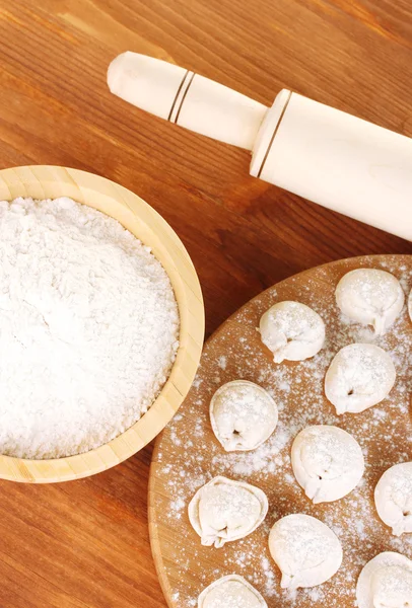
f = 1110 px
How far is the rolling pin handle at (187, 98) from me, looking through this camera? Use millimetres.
around 559 millimetres
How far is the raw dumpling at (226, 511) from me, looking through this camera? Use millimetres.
around 598 millimetres
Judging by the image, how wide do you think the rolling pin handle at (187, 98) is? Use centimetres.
around 3 centimetres
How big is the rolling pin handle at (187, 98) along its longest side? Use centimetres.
around 8 centimetres
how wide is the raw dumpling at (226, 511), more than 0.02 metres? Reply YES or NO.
YES
